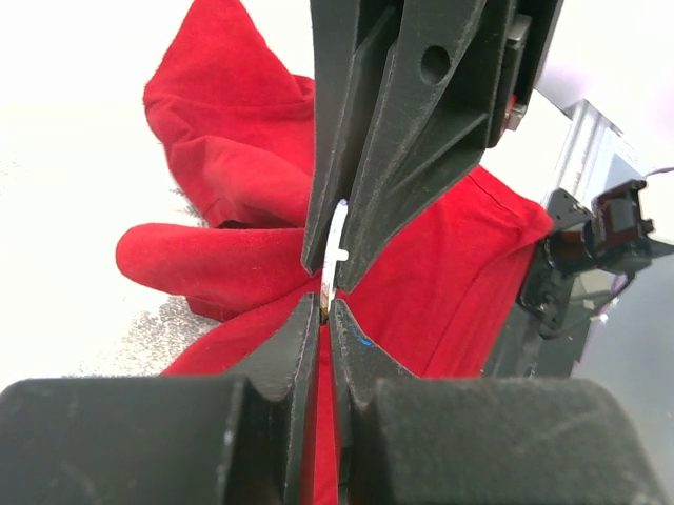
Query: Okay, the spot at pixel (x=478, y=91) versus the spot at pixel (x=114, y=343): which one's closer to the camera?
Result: spot at pixel (x=478, y=91)
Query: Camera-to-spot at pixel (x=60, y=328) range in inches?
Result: 12.9
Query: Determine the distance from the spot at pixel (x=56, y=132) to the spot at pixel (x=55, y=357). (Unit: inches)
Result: 7.8
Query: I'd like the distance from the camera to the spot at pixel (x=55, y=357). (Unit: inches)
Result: 12.6
